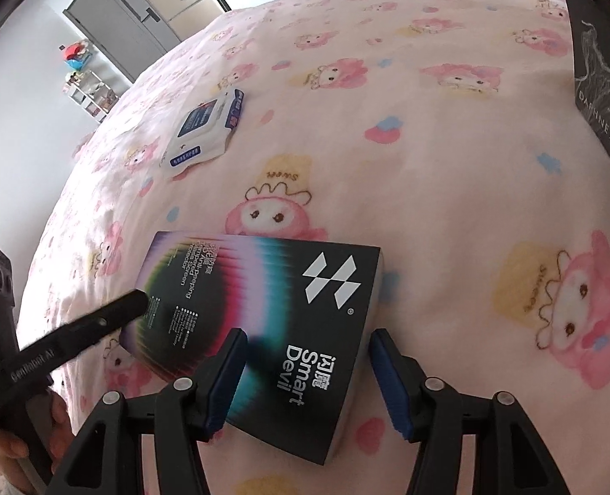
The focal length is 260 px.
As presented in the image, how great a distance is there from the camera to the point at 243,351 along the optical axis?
10.1 cm

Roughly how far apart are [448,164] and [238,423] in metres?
0.182

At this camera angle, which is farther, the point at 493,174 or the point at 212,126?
the point at 212,126

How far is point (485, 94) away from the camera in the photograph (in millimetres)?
145

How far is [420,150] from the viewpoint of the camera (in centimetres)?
14.8

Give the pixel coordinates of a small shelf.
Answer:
(87, 87)

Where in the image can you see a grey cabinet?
[121, 24]

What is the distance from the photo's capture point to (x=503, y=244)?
103mm

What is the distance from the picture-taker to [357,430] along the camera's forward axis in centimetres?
9.4

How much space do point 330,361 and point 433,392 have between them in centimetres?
4.4

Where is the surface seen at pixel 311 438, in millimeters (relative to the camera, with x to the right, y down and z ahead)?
(3, 77, 84)

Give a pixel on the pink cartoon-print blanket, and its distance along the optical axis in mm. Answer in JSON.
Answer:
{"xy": [458, 188], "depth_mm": 126}

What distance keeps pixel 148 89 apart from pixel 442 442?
3.546ft

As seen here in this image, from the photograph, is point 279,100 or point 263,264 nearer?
point 263,264

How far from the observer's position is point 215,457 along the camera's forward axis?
4.19 inches

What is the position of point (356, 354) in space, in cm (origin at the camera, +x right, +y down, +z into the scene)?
(2.0, 4.1, 9.3)

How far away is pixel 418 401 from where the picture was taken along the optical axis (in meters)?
0.063

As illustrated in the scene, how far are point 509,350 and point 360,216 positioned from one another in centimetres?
10.7

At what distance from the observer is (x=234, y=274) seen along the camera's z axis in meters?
0.137

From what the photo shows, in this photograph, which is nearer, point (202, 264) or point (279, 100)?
point (202, 264)
